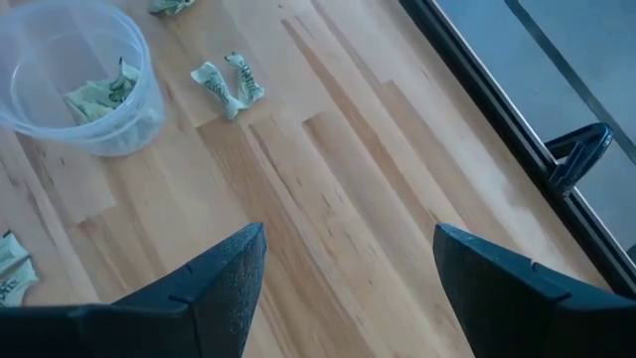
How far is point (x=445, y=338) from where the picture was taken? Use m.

About 0.295 metres from the camera.

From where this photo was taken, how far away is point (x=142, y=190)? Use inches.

The depth is 11.1 inches.

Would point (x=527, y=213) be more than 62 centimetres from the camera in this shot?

No

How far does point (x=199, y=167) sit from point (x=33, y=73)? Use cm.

Somewhere around 13.7 centimetres.

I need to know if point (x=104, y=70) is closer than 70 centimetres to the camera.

Yes

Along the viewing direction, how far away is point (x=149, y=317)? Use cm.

It's about 4.7 centimetres away.

